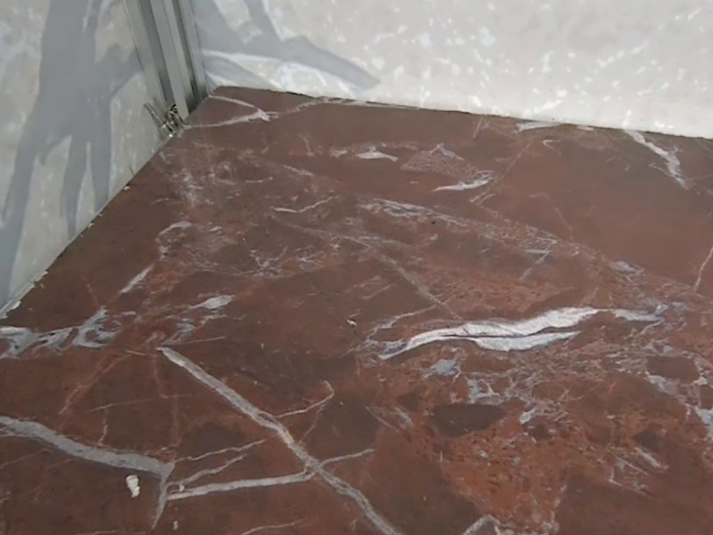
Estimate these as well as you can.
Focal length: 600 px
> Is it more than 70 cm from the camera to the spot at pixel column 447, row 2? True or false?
false
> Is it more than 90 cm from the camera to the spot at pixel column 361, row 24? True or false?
false
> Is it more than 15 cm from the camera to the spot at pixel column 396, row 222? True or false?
true
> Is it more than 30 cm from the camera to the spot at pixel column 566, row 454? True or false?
false
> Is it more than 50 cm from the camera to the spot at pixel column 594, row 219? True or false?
false
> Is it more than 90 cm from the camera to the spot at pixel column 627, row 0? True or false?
false
